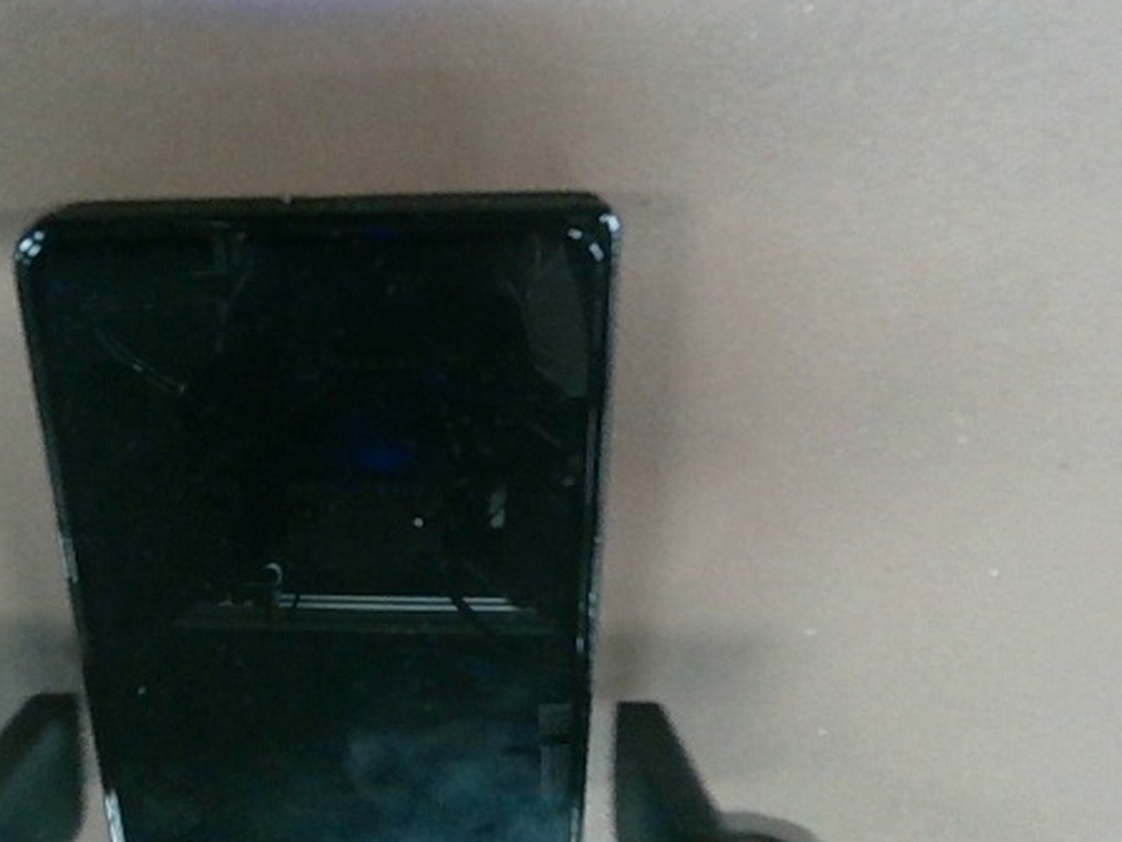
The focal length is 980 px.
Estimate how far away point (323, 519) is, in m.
0.12
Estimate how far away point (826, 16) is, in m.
0.11
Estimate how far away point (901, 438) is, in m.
0.14
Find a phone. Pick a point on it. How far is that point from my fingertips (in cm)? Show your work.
Where the fingertips would meet: at (357, 730), depth ≈ 16.4 cm
Phone: at (323, 410), depth ≈ 11.6 cm
Ahead = object depth - fingertip depth = 11.6 - 16.4 = -4.8 cm
Right of the fingertips ≈ -0.1 cm
Down from the fingertips ≈ -5.6 cm
Distance = sqrt(ahead^2 + right^2 + down^2) = sqrt((-4.8)^2 + (-0.1)^2 + (-5.6)^2) = 7.4 cm
